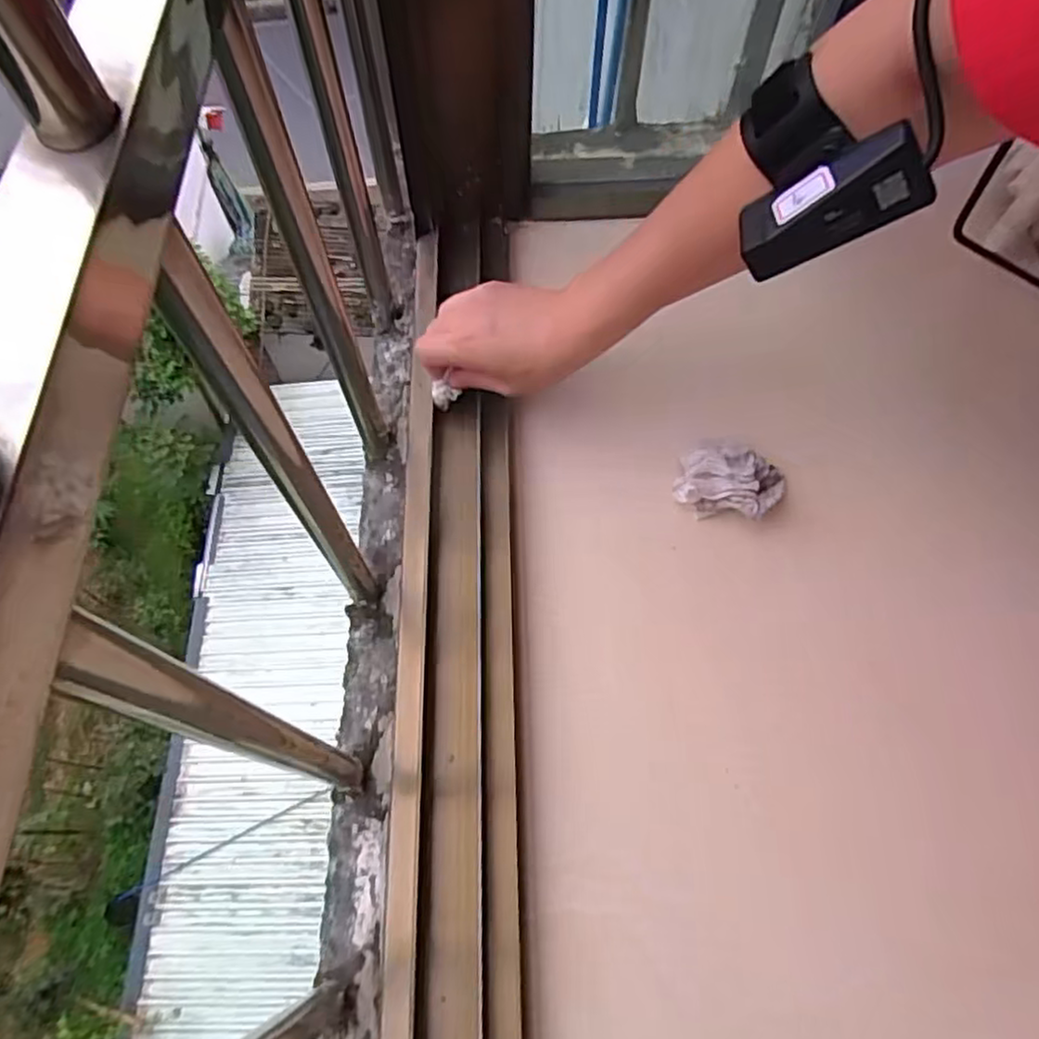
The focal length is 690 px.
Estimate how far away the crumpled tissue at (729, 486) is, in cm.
45.7
